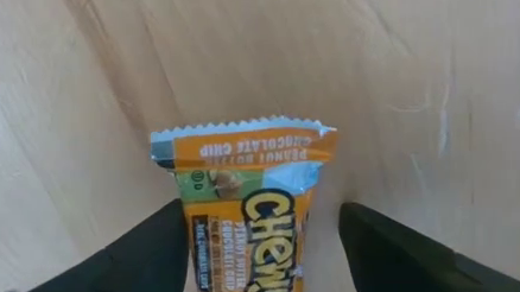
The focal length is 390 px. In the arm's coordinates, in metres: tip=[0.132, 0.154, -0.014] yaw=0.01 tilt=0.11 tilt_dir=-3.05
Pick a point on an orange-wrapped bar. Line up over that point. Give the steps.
Orange-wrapped bar: pixel (248, 181)
Spot straight below the gripper: (273, 222)
Gap right in the image ≈ -0.006 m
Gap up in the image ≈ 0.021 m
Image right, in the arm's axes = (cos(yaw), sin(yaw)) = (cos(0.01), sin(0.01)) = (1.000, 0.010)
Image up, in the arm's axes = (-sin(yaw), cos(yaw)) = (-0.010, 1.000)
Move = gap right × image right + gap up × image up = -0.006 × (1.000, 0.010) + 0.021 × (-0.010, 1.000) = (-0.006, 0.021) m
Target = tip + move = (0.132, 0.154) + (-0.006, 0.021) = (0.126, 0.175) m
Distance to move = √((-0.006)² + 0.021²) = 0.022 m
Lined up to begin with (within 0.02 m)? 0.022 ≥ 0.02, so no
